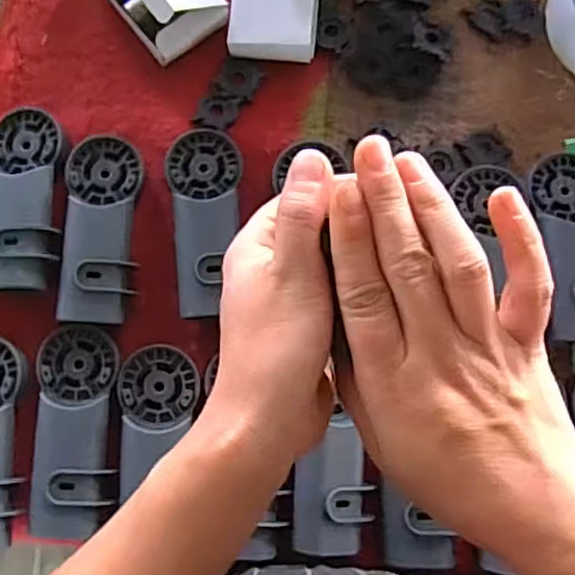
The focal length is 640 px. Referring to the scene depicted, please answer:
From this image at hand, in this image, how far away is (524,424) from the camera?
0.251 m

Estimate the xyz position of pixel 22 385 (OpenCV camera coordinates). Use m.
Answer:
(-0.215, 0.080, 0.503)

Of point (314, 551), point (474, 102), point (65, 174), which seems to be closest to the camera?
point (314, 551)

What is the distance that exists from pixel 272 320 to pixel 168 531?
0.302 feet

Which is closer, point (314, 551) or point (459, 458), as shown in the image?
point (459, 458)

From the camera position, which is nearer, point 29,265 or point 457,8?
point 29,265

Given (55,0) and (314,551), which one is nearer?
(314,551)

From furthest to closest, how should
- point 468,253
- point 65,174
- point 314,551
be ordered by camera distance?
point 65,174 > point 314,551 > point 468,253

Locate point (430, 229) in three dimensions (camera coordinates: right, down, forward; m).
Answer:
(0.053, -0.022, 0.243)

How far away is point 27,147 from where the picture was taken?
546mm

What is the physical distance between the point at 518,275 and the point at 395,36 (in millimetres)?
419

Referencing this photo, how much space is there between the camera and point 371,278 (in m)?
0.246

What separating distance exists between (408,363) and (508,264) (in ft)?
0.176

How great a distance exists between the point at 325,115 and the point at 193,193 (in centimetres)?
14.5

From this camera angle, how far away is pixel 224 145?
0.549 m

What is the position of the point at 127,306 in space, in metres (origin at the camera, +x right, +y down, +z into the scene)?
(-0.135, 0.016, 0.530)

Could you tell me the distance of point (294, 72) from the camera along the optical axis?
1.933 ft

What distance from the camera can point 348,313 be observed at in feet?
0.817

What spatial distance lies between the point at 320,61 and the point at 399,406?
429mm

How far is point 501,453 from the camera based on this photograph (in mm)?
247

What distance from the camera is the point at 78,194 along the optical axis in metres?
0.536

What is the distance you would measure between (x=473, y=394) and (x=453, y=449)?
0.022m

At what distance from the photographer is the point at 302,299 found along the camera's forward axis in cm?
25.0
